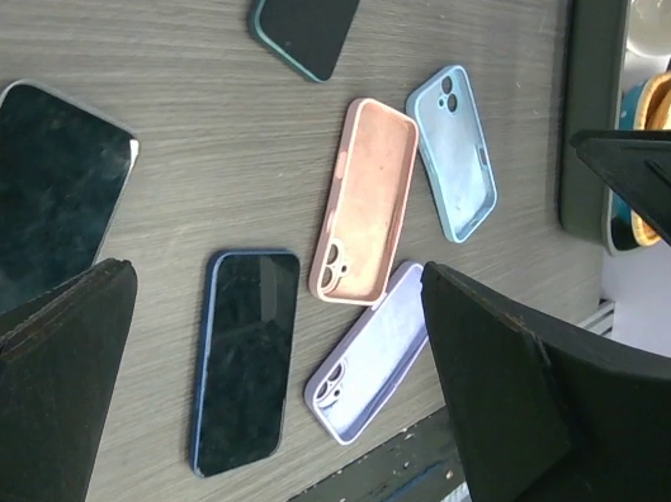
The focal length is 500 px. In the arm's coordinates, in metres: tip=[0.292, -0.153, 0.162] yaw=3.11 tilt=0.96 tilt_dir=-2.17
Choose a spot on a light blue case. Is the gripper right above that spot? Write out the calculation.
Light blue case: pixel (454, 154)
Going straight down, the gripper lands at: (113, 217)
Error right in the picture ≈ 0.308 m
Error up in the picture ≈ 0.033 m
Picture right, in the arm's axes = (cos(yaw), sin(yaw)) = (cos(3.11), sin(3.11)) = (-1.000, 0.032)
Picture up, in the arm's axes = (-sin(yaw), cos(yaw)) = (-0.032, -1.000)
Move = error right · picture right + error up · picture up = 0.308 · (-1.000, 0.032) + 0.033 · (-0.032, -1.000) = (-0.309, -0.023) m
Target = tip + move = (0.292, -0.153) + (-0.309, -0.023) = (-0.017, -0.176) m
Distance to move = √((-0.309)² + (-0.023)²) = 0.310 m
Lined up (within 0.02 m)? 0.310 ≥ 0.02, so no
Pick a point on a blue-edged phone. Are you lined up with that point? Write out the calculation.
Blue-edged phone: pixel (302, 14)
Going straight down, the gripper lands at: (113, 217)
Error right in the picture ≈ 0.122 m
Error up in the picture ≈ 0.121 m
Picture right, in the arm's axes = (cos(yaw), sin(yaw)) = (cos(3.11), sin(3.11)) = (-1.000, 0.032)
Picture up, in the arm's axes = (-sin(yaw), cos(yaw)) = (-0.032, -1.000)
Move = error right · picture right + error up · picture up = 0.122 · (-1.000, 0.032) + 0.121 · (-0.032, -1.000) = (-0.126, -0.117) m
Target = tip + move = (0.292, -0.153) + (-0.126, -0.117) = (0.166, -0.270) m
Distance to move = √((-0.126)² + (-0.117)²) = 0.172 m
Lined up (within 0.02 m)? 0.172 ≥ 0.02, so no
